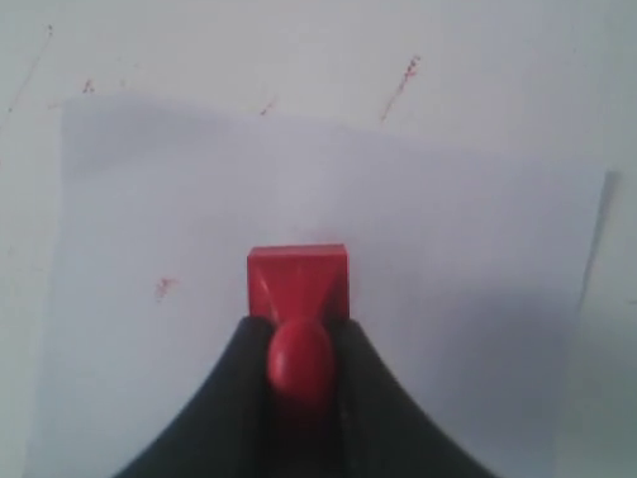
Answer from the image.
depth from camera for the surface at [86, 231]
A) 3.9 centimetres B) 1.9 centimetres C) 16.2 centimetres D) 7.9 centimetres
C) 16.2 centimetres

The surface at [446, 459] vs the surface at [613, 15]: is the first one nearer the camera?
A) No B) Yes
B) Yes

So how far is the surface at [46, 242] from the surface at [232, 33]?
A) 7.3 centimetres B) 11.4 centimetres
A) 7.3 centimetres

